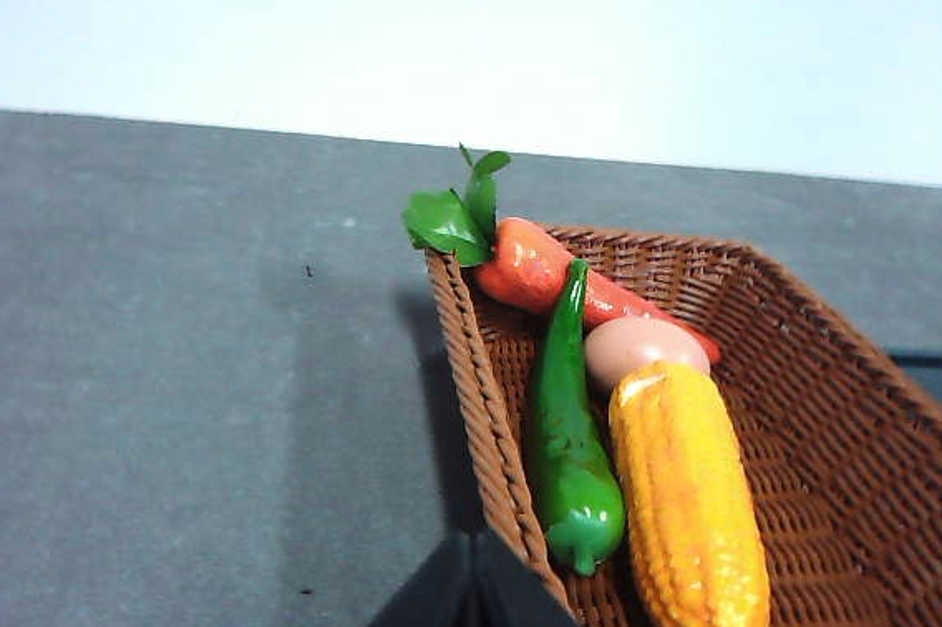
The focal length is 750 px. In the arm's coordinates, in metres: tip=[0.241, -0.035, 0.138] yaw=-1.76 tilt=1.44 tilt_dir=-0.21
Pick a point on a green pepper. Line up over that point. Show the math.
Green pepper: at (571, 437)
Where the gripper would land: below the image
Offset right in the image ≈ 0.047 m
Offset up in the image ≈ 0.152 m
Image right, in the arm's axes = (cos(yaw), sin(yaw)) = (cos(-1.76), sin(-1.76)) = (-0.188, -0.982)
Image up, in the arm's axes = (-sin(yaw), cos(yaw)) = (0.982, -0.188)
Move = offset right × image right + offset up × image up = 0.047 × (-0.188, -0.982) + 0.152 × (0.982, -0.188) = (0.140, -0.075) m
New position = tip + move = (0.241, -0.035) + (0.140, -0.075) = (0.381, -0.110) m
Distance to move = √(0.140² + (-0.075)²) = 0.159 m
Lined up to begin with (within 0.02 m)? 0.159 ≥ 0.02, so no
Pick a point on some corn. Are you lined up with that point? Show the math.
Corn: at (689, 516)
Where the gripper would land: below the image
Offset right in the image ≈ 0.079 m
Offset up in the image ≈ 0.100 m
Image right, in the arm's axes = (cos(yaw), sin(yaw)) = (cos(-1.76), sin(-1.76)) = (-0.188, -0.982)
Image up, in the arm's axes = (-sin(yaw), cos(yaw)) = (0.982, -0.188)
Move = offset right × image right + offset up × image up = 0.079 × (-0.188, -0.982) + 0.100 × (0.982, -0.188) = (0.083, -0.096) m
New position = tip + move = (0.241, -0.035) + (0.083, -0.096) = (0.324, -0.131) m
Distance to move = √(0.083² + (-0.096)²) = 0.127 m
Lined up (within 0.02 m)? 0.127 ≥ 0.02, so no
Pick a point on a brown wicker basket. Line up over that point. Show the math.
Brown wicker basket: at (861, 468)
Where the gripper would land: below the image
Offset right in the image ≈ 0.175 m
Offset up in the image ≈ 0.167 m
Image right, in the arm's axes = (cos(yaw), sin(yaw)) = (cos(-1.76), sin(-1.76)) = (-0.188, -0.982)
Image up, in the arm's axes = (-sin(yaw), cos(yaw)) = (0.982, -0.188)
Move = offset right × image right + offset up × image up = 0.175 × (-0.188, -0.982) + 0.167 × (0.982, -0.188) = (0.131, -0.203) m
New position = tip + move = (0.241, -0.035) + (0.131, -0.203) = (0.372, -0.238) m
Distance to move = √(0.131² + (-0.203)²) = 0.242 m
Lined up to begin with (within 0.02 m)? 0.242 ≥ 0.02, so no
